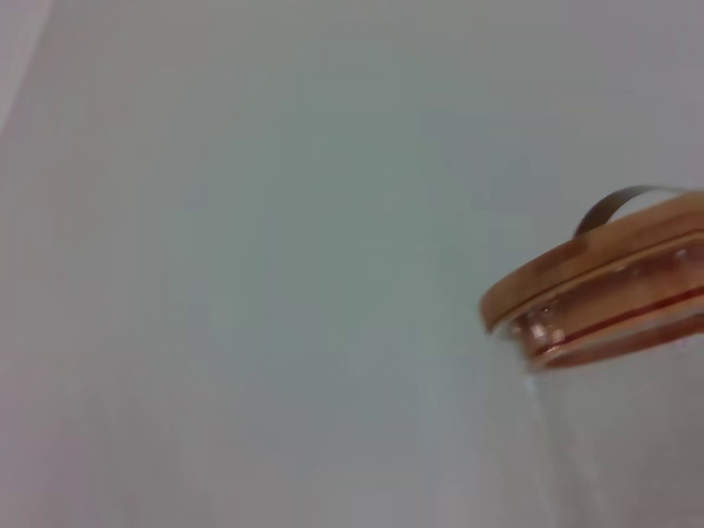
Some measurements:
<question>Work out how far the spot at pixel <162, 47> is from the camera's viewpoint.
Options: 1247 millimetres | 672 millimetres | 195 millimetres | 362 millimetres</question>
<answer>672 millimetres</answer>
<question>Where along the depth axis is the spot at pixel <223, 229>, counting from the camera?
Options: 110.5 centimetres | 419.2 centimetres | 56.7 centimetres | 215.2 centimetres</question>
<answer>56.7 centimetres</answer>
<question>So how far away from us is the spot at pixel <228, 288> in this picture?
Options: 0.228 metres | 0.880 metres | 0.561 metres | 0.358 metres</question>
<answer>0.561 metres</answer>
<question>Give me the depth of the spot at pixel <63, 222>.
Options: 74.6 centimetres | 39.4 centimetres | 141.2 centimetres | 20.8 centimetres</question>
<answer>74.6 centimetres</answer>
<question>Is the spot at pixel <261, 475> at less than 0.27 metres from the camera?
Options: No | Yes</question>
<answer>No</answer>
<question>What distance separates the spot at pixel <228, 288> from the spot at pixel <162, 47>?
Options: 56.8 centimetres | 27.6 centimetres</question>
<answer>27.6 centimetres</answer>
